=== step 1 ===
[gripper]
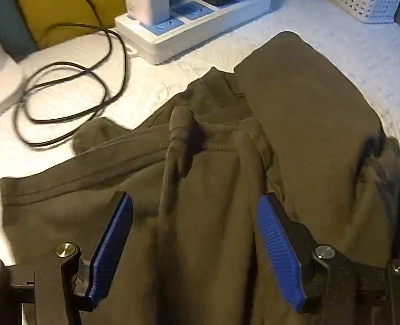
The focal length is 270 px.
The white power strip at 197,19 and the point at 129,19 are 0.07 m apart.
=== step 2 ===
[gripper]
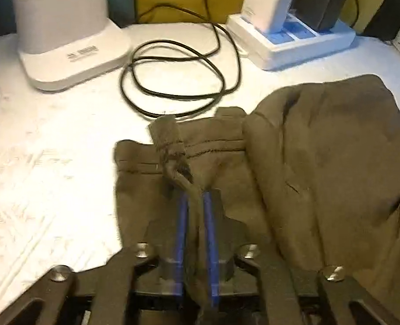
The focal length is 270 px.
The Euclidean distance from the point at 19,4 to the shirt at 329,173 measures 0.27 m.
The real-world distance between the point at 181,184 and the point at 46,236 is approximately 0.08 m.
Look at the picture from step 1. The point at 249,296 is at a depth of 0.12 m.
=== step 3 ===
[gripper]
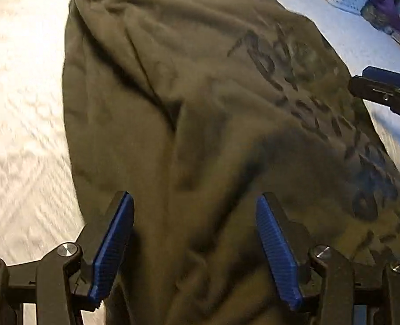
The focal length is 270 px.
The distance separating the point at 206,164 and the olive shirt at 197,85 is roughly 0.05 m.
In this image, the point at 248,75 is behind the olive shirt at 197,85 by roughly 0.03 m.
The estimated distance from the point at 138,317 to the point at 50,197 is 0.08 m.
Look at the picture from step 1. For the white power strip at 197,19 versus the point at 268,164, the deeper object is the white power strip at 197,19.
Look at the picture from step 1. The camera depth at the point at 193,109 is 0.18 m.
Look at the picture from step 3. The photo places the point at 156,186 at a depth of 0.14 m.
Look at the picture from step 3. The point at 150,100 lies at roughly 0.16 m from the camera.
